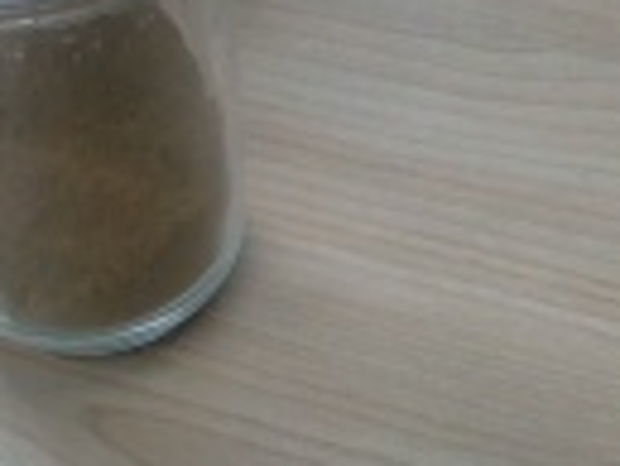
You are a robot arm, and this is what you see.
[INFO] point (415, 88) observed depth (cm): 23
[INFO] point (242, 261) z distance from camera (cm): 20
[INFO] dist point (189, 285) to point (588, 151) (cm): 9
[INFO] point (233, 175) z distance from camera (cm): 18
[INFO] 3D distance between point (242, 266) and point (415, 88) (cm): 6
